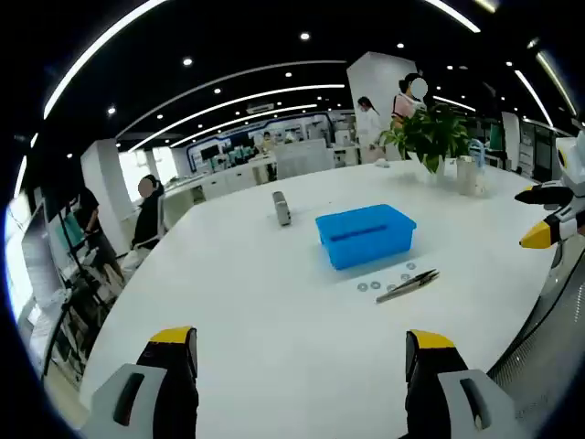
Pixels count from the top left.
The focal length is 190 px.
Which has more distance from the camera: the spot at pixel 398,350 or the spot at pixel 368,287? The spot at pixel 368,287.
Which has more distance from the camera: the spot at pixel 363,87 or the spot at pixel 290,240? The spot at pixel 363,87.
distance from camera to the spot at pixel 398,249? Roughly 0.320 metres.
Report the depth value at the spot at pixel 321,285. Roughly 0.301 metres.
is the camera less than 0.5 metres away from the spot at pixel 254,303 Yes.
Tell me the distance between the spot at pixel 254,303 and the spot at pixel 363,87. Roughly 4.051 metres.
